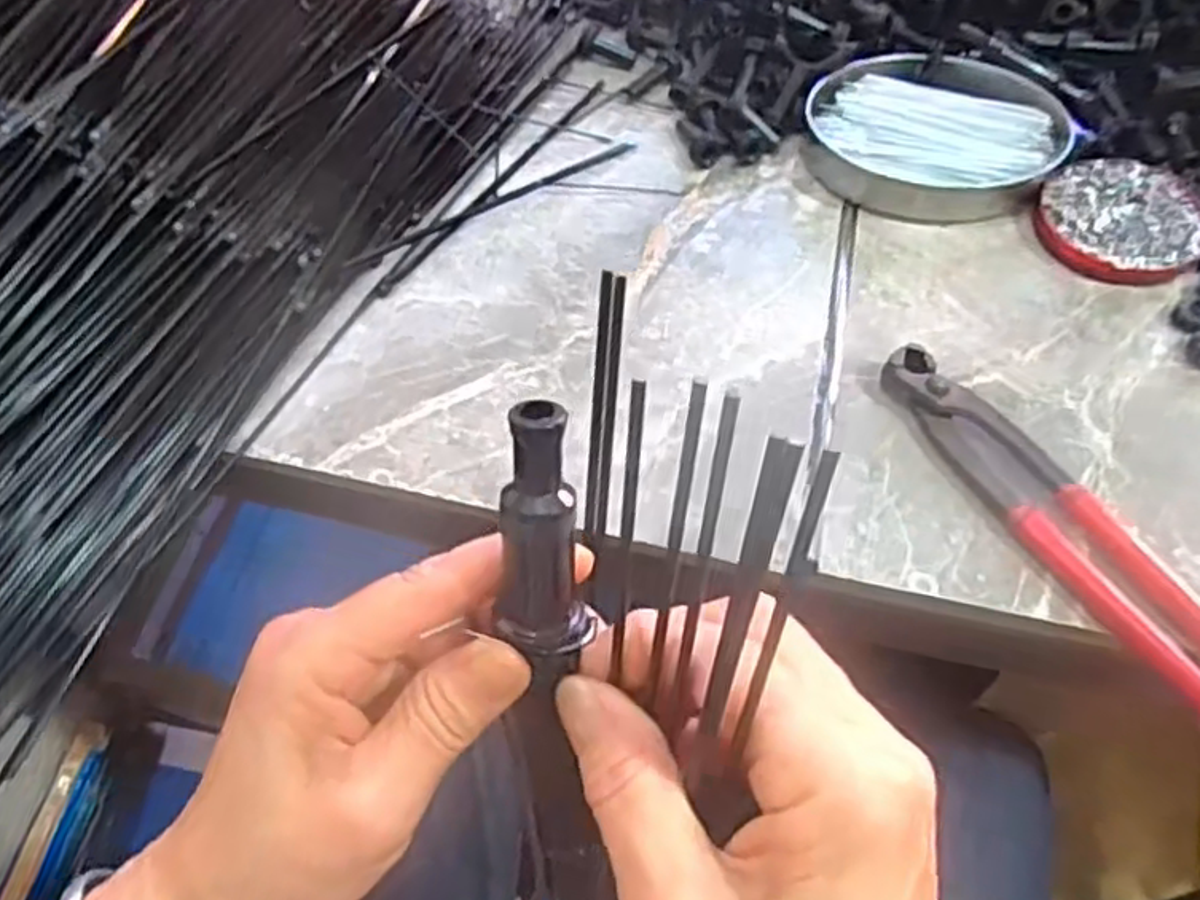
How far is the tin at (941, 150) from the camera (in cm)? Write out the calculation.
Endpoints: (803, 126), (1079, 138)
Actual span ≈ 15.6 cm
Apparent span = √((1079 - 803)² + (138 - 126)²) = 276 px
Focal length ≈ 930 px
Depth = focal length · actual span / apparent span = 930 · 15.6 / 276 = 52.6 cm
